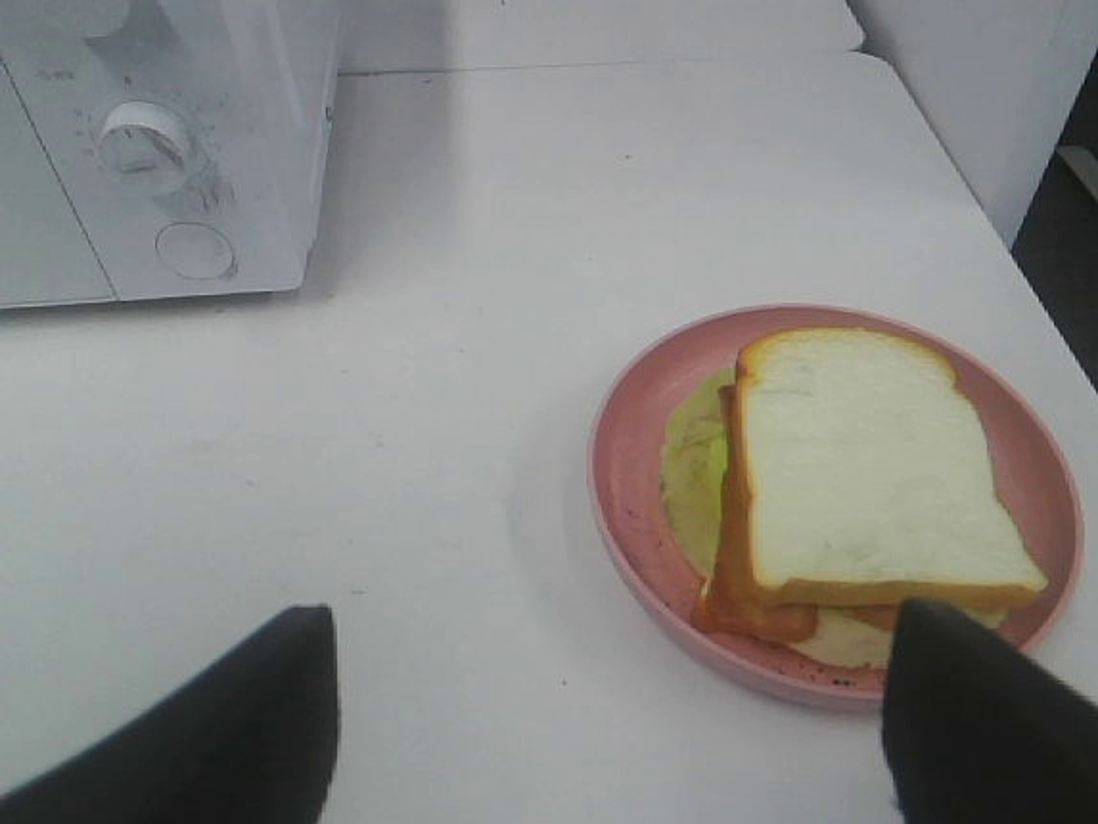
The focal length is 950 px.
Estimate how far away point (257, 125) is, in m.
0.43
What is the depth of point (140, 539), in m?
0.42
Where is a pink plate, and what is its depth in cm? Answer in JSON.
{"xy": [1037, 489], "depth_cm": 42.3}
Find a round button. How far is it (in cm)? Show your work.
Pixel: (194, 250)
Opposite edges: (158, 251), (232, 251)
Size in pixels = 232 - 158 = 74 px
Real size ≈ 3.5 cm
Distance from the camera = focal length × real size / size in pixels = 950 × 3.5 / 74 = 44.9 cm
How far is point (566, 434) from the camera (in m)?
0.46
